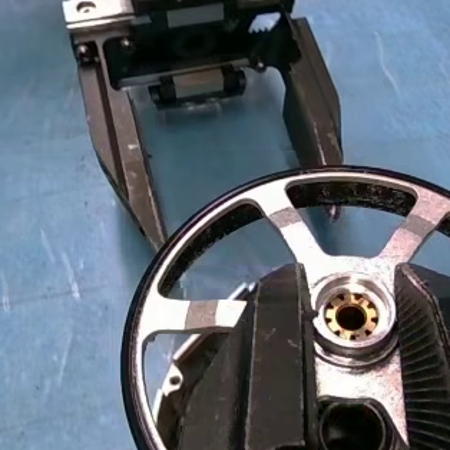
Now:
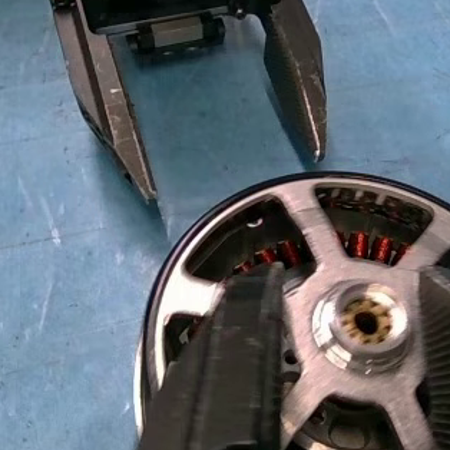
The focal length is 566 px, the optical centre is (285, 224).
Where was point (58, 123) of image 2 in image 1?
[79, 179]
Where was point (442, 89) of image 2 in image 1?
[443, 150]
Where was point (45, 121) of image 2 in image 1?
[67, 176]
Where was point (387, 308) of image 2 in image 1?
moved
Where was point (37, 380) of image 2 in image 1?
[56, 431]
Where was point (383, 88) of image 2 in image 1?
[387, 148]
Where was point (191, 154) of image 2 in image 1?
hidden
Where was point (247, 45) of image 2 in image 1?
[259, 104]
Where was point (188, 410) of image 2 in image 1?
on the gripper
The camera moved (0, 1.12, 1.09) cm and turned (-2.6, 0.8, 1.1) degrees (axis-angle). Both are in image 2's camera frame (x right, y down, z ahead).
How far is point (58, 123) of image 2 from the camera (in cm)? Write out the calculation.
In image 1: (79, 179)
Lens distortion: small
Corrected for the turn = (79, 179) rotated by (2.6, -0.8, -1.1) degrees = (68, 157)
Disparity in y = 157 − 123 = 34 px
Pixels from centre = 157 − 224 = -67 px
Depth = (focal length × move down − pixels from centre × move ahead) ÷ disparity = (566 × 1.12 − (-67) × 1.09) ÷ 34 = (633.92 − (-73.03)) ÷ 34 = 706.95 ÷ 34 = 20.8 cm
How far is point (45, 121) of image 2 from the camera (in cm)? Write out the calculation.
In image 1: (67, 176)
Lens distortion: small
Corrected for the turn = (67, 176) rotated by (2.6, -0.8, -1.1) degrees = (56, 154)
Disparity in y = 154 − 121 = 33 px
Pixels from centre = 154 − 224 = -70 px
Depth = (focal length × move down − pixels from centre × move ahead) ÷ disparity = (566 × 1.12 − (-70) × 1.09) ÷ 33 = (633.92 − (-76.3)) ÷ 33 = 710.22 ÷ 33 = 21.5 cm
